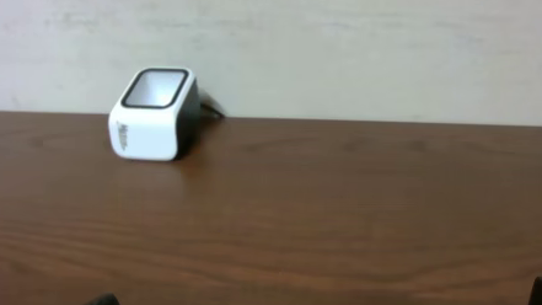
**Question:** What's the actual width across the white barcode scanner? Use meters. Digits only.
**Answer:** 0.116

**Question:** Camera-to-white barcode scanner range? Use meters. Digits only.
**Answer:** 0.484

